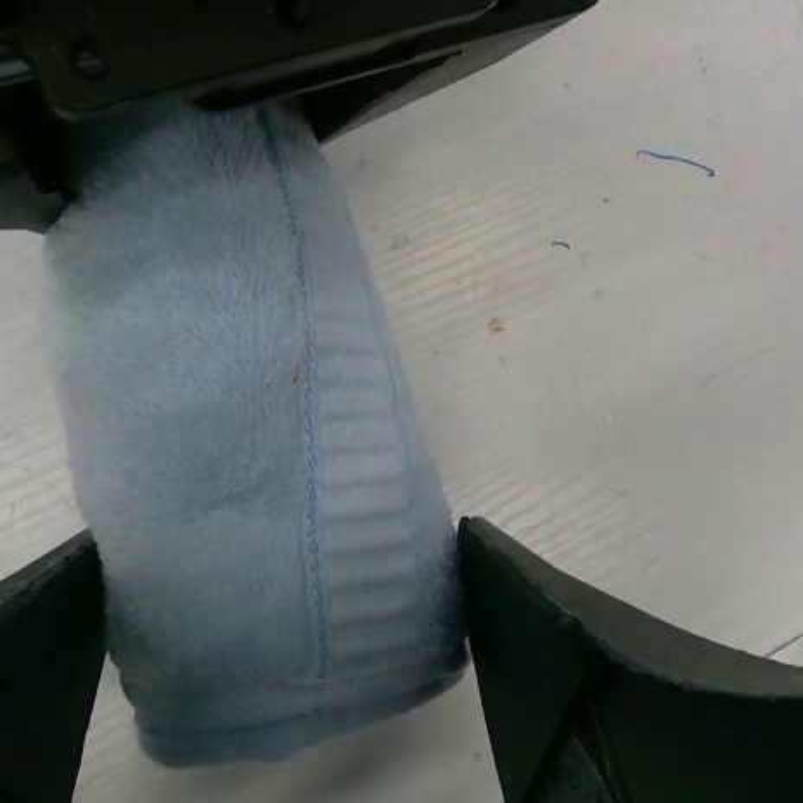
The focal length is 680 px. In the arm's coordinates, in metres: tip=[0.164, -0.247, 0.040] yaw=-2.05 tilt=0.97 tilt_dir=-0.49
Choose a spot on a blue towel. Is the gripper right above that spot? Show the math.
Blue towel: at (258, 488)
Going straight down, the gripper lands at: (292, 532)
Offset right in the picture: about -0.005 m
Offset up in the picture: about 0.009 m
Picture right, in the arm's axes = (cos(yaw), sin(yaw)) = (cos(-2.05), sin(-2.05)) = (-0.461, -0.887)
Picture up, in the arm's axes = (-sin(yaw), cos(yaw)) = (0.887, -0.461)
Move = offset right * picture right + offset up * picture up = -0.005 * (-0.461, -0.887) + 0.009 * (0.887, -0.461) = (0.010, 0.000) m
New position = tip + move = (0.164, -0.247) + (0.010, 0.000) = (0.174, -0.247) m
Length of the move = sqrt(0.010^2 + 0.000^2) = 0.010 m
Lined up (within 0.02 m)? 0.010 < 0.02, so yes
